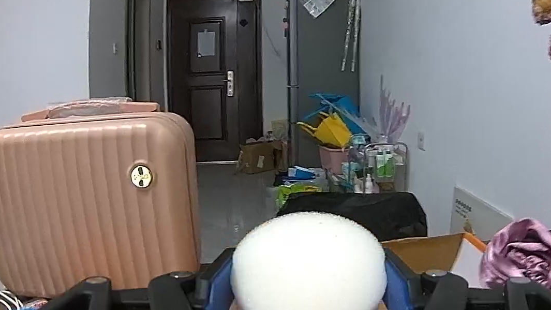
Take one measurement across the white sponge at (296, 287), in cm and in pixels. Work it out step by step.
True span ≈ 5.2 cm
Edge pixels: (232, 287), (386, 287)
Span in the image = 386 - 232 = 154 px
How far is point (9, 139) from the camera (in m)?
0.36
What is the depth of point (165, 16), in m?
4.26
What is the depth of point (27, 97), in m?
2.19
